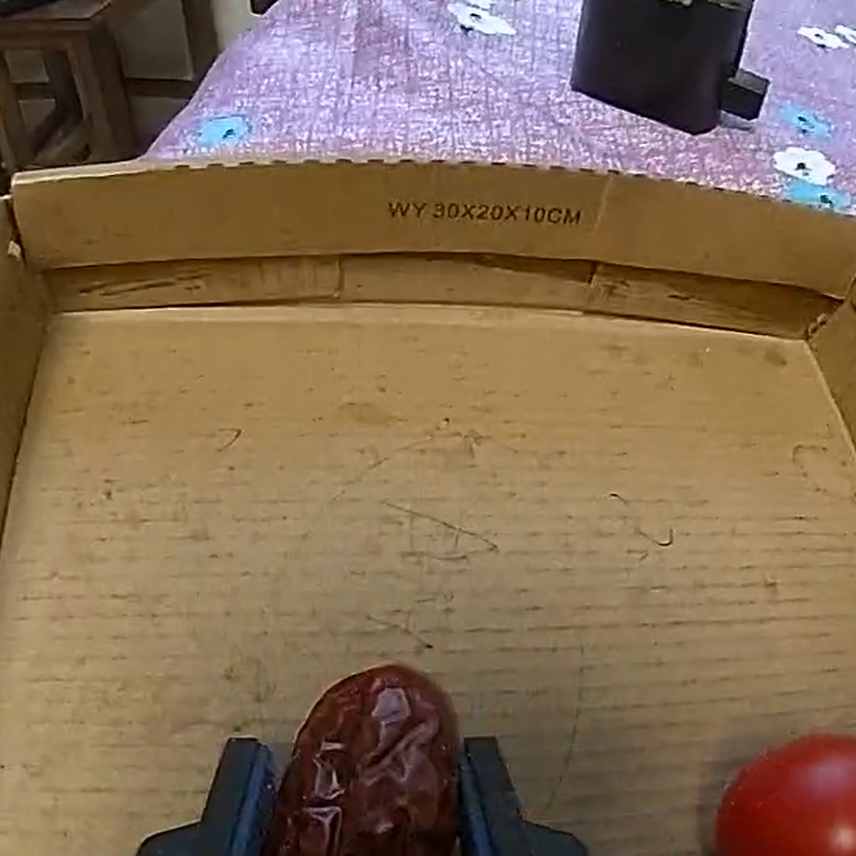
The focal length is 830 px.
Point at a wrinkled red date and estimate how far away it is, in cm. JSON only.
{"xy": [366, 817], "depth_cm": 10.1}
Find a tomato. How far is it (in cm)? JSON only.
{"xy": [814, 810], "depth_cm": 10.5}
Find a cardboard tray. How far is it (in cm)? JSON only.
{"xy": [635, 459], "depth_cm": 16.6}
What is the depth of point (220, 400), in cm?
16.8
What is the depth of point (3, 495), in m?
0.151
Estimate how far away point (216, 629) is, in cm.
14.3
